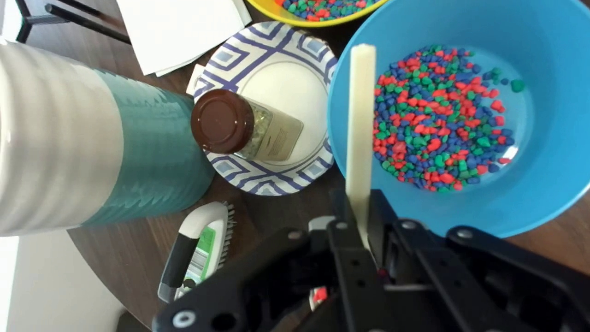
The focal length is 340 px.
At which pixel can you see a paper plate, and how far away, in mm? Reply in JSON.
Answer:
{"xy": [295, 76], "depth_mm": 324}

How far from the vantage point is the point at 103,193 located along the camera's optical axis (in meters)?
0.24

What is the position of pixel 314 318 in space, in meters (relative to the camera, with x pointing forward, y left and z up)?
(0.085, -0.004, -0.038)

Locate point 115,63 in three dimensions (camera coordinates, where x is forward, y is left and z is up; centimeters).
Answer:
(41.2, 22.2, 12.8)

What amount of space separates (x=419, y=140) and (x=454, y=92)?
4.8 centimetres

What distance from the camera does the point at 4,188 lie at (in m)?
0.18

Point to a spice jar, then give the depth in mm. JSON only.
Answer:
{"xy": [221, 121], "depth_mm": 230}

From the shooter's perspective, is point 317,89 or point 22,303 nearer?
point 317,89

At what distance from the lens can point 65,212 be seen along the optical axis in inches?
8.80

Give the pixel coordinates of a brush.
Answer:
(198, 251)

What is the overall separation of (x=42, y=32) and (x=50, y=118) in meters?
0.36

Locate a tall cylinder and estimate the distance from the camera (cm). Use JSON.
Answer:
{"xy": [69, 139], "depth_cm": 20.5}

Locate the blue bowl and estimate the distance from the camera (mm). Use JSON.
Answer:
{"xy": [539, 203], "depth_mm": 219}

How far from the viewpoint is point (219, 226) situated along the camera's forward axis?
32.8 cm

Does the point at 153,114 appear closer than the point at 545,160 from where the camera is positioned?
No

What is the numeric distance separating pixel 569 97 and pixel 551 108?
16mm

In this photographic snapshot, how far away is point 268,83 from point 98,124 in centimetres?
15.9

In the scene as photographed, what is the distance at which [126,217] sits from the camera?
0.29 metres

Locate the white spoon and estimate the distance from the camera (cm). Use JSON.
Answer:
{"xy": [360, 124], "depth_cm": 15.0}

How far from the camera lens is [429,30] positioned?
26.4cm

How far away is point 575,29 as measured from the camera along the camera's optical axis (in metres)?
0.21

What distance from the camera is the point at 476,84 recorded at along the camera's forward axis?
0.885 ft

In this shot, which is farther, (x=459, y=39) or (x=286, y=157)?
(x=286, y=157)
